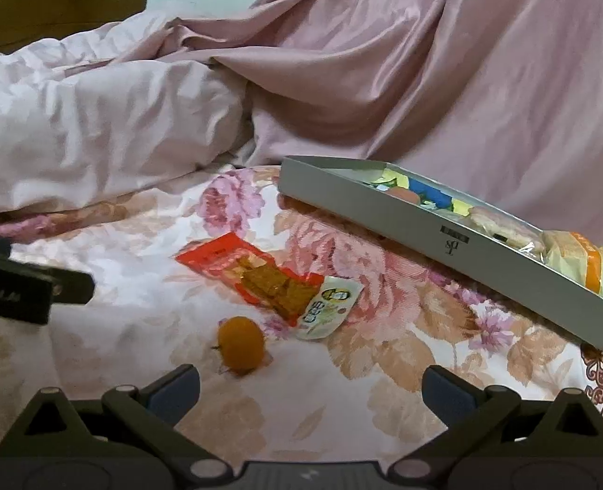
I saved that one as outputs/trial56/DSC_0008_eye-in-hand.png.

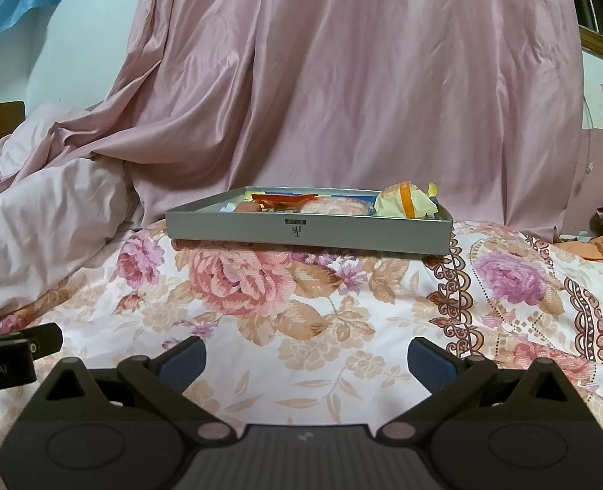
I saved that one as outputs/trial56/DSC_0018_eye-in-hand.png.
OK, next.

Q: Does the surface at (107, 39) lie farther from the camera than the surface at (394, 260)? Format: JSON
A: {"estimate": true}
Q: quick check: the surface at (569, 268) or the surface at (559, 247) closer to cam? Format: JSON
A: {"estimate": "surface at (569, 268)"}
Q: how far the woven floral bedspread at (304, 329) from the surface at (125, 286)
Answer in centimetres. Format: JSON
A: {"estimate_cm": 27.1}
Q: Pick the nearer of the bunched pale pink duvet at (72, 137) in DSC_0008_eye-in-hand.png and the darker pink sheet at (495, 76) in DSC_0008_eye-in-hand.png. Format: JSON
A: {"estimate": "bunched pale pink duvet"}
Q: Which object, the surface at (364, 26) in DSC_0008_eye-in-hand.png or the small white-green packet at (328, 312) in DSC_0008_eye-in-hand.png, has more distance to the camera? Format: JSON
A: {"estimate": "surface at (364, 26) in DSC_0008_eye-in-hand.png"}
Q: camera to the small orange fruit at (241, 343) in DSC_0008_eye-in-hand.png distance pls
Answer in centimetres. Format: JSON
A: {"estimate_cm": 22.1}
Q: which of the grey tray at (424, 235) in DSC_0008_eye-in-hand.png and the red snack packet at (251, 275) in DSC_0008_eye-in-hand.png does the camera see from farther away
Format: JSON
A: {"estimate": "red snack packet"}
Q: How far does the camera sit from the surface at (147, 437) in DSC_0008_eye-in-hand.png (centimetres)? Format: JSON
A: {"estimate_cm": 5.9}
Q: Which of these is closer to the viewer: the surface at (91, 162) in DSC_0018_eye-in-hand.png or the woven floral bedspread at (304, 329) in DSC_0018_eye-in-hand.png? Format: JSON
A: {"estimate": "woven floral bedspread at (304, 329) in DSC_0018_eye-in-hand.png"}
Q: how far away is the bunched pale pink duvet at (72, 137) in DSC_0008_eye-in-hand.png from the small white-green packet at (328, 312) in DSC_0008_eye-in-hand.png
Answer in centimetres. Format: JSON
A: {"estimate_cm": 32.8}
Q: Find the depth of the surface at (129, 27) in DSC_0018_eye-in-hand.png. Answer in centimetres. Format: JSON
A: {"estimate_cm": 73.2}
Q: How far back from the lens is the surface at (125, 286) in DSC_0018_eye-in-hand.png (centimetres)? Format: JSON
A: {"estimate_cm": 40.2}
